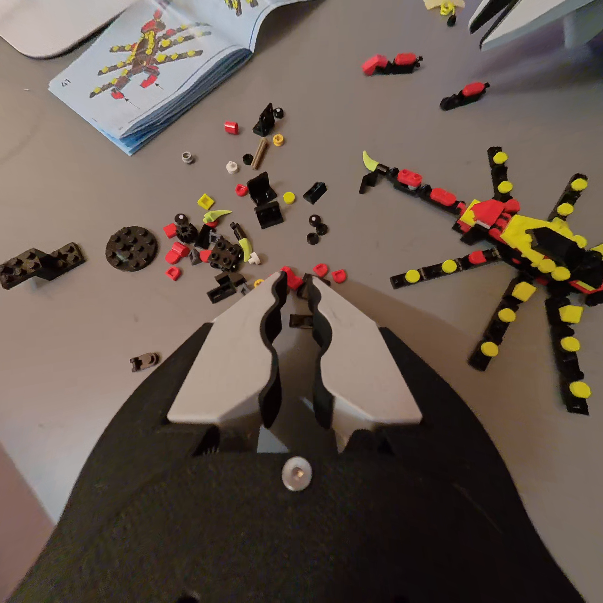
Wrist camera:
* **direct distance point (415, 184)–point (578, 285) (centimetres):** 10.9
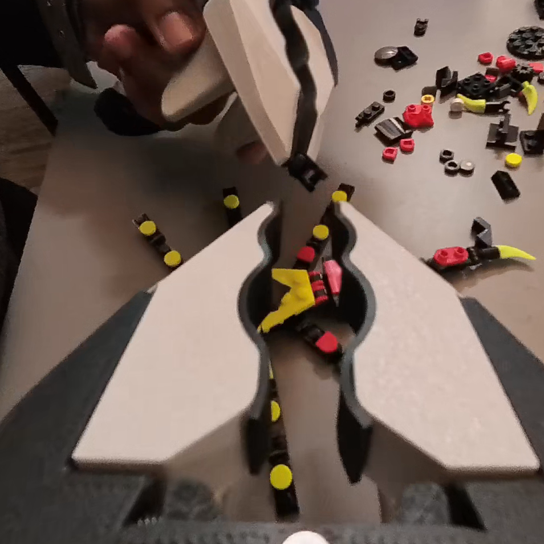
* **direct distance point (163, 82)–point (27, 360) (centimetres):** 14.4
